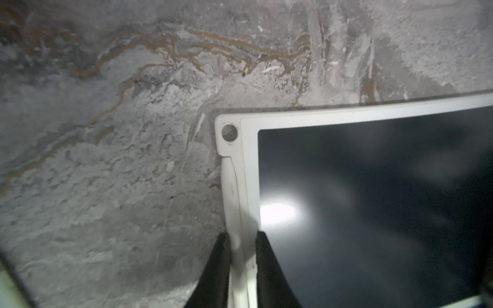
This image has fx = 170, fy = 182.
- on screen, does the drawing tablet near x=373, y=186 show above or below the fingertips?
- The drawing tablet near x=373, y=186 appears above the fingertips in the picture.
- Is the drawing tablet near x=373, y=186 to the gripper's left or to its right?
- Right, I think.
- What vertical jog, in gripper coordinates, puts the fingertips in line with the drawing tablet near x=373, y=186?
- Shift 24 millimetres up.
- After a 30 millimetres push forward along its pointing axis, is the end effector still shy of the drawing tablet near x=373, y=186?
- No
